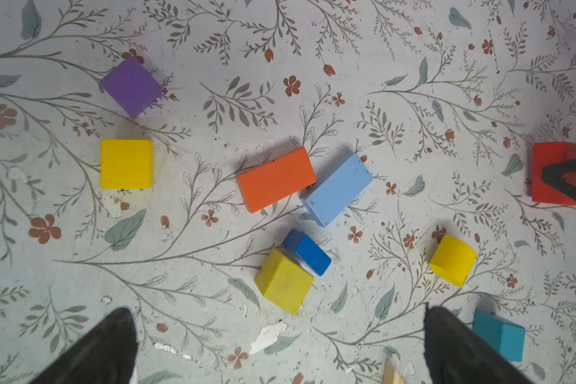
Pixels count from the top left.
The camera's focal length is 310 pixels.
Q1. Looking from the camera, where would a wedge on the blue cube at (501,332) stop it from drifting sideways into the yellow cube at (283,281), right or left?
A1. Left.

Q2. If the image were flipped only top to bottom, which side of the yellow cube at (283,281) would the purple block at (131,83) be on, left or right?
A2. Left.

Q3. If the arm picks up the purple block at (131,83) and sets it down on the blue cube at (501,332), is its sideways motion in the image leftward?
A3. No.

